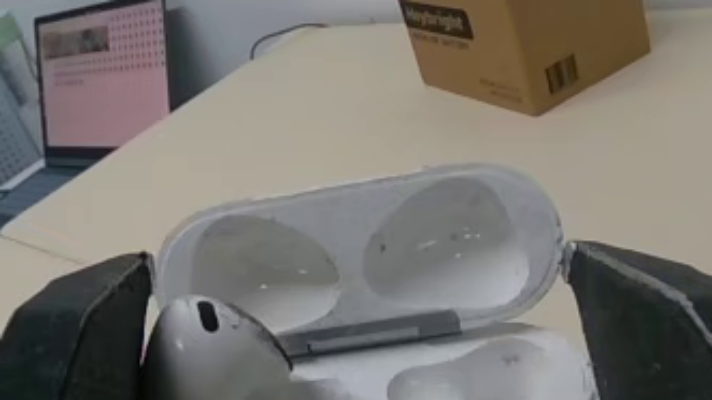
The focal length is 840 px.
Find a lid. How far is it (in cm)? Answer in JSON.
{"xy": [435, 252], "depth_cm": 10.9}
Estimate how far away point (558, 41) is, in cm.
52.6
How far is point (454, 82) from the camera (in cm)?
60.3
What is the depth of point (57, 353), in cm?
7.2
